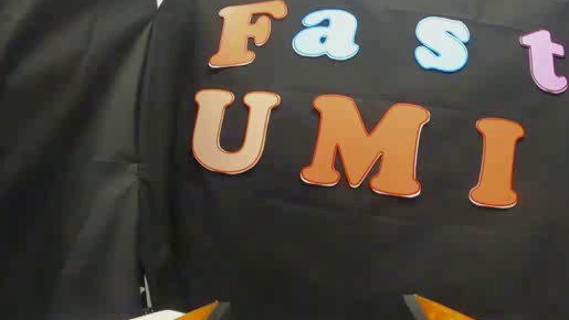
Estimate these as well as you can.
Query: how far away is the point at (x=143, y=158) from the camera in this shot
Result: 51.1 inches
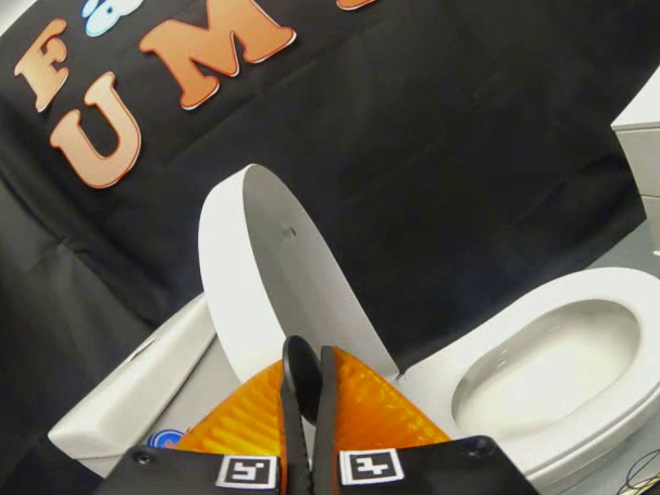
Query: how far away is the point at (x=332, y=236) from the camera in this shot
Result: 38.0 inches
